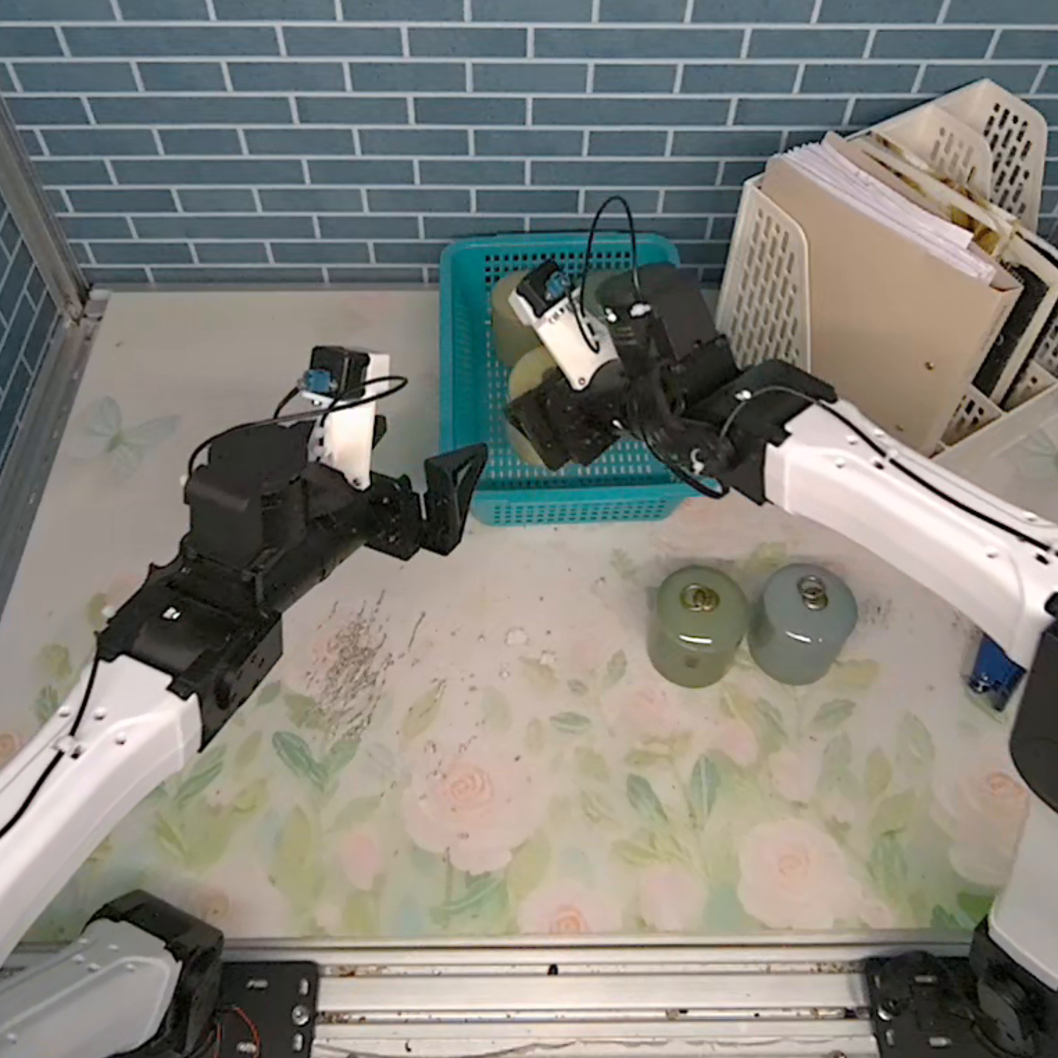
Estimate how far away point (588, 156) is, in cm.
113.4
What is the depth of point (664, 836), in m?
0.839
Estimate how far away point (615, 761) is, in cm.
87.9
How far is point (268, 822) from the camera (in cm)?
84.8
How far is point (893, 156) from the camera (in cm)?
98.1
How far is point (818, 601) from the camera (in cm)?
87.3
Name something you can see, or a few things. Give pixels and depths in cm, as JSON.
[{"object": "green canister", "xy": [696, 617], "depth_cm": 87.3}, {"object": "blue-grey canister", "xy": [805, 610], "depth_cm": 87.5}, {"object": "stack of papers and booklets", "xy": [899, 195], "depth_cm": 88.6}]
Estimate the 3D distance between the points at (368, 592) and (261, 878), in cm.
25.8
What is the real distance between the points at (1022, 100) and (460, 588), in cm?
75.2
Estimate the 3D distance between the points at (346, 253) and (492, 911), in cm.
73.8
